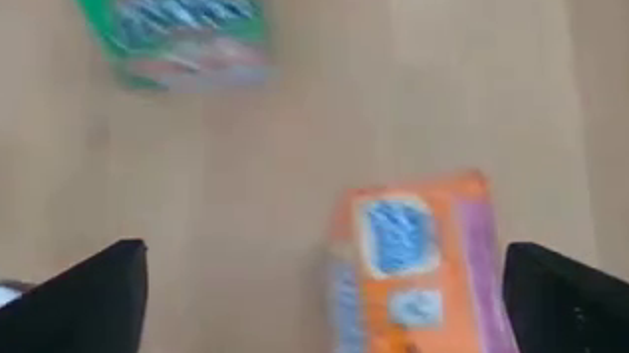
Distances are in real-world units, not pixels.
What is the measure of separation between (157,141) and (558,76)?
206 millimetres

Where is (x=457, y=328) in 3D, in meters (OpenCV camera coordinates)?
(0.037, 0.040, 0.174)

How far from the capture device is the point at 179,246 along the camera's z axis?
0.30 meters

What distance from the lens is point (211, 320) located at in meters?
0.29

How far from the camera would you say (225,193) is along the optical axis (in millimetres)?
309

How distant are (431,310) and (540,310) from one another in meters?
0.08

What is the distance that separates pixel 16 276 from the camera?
29.2 centimetres

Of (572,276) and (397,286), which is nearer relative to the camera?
(572,276)

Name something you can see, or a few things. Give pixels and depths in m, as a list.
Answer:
- orange carton (425, 306): 0.175 m

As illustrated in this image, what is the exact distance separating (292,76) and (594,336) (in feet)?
0.84

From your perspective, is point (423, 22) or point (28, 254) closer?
point (28, 254)

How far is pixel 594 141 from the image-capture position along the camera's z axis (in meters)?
0.33

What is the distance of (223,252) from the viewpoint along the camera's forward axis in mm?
301

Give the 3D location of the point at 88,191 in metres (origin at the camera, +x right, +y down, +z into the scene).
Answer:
(-0.109, 0.007, 0.305)

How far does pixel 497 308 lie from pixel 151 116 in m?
0.20

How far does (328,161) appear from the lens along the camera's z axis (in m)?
0.32

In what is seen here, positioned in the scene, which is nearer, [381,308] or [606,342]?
[606,342]

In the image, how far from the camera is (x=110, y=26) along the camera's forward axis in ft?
0.84
